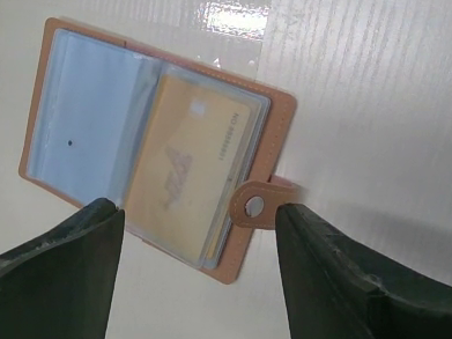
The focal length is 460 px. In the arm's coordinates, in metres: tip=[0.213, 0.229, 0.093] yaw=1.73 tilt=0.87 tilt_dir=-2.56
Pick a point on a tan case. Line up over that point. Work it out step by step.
Tan case: at (275, 191)
Going straight down, the gripper lands at: (251, 187)
Gap right in the image ≈ 0.007 m
Gap up in the image ≈ -0.002 m
Image right, in the arm's axes = (cos(yaw), sin(yaw)) = (cos(1.73), sin(1.73)) = (-0.159, 0.987)
Image up, in the arm's axes = (-sin(yaw), cos(yaw)) = (-0.987, -0.159)
Move = gap right * image right + gap up * image up = 0.007 * (-0.159, 0.987) + (-0.002) * (-0.987, -0.159) = (0.001, 0.007) m
Goal = tip + move = (0.213, 0.229) + (0.001, 0.007) = (0.214, 0.236) m
Length of the move = sqrt(0.001^2 + 0.007^2) = 0.007 m
Lined up before the move (within 0.02 m)? 0.007 < 0.02, so yes
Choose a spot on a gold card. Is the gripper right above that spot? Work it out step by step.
Gold card: at (199, 123)
Going straight down, the gripper lands at: (251, 187)
Gap right in the image ≈ -0.039 m
Gap up in the image ≈ 0.027 m
Image right, in the arm's axes = (cos(yaw), sin(yaw)) = (cos(1.73), sin(1.73)) = (-0.159, 0.987)
Image up, in the arm's axes = (-sin(yaw), cos(yaw)) = (-0.987, -0.159)
Move = gap right * image right + gap up * image up = -0.039 * (-0.159, 0.987) + 0.027 * (-0.987, -0.159) = (-0.020, -0.043) m
Goal = tip + move = (0.213, 0.229) + (-0.020, -0.043) = (0.193, 0.186) m
Length of the move = sqrt((-0.020)^2 + (-0.043)^2) = 0.047 m
Lined up (within 0.02 m)? 0.047 >= 0.02, so no
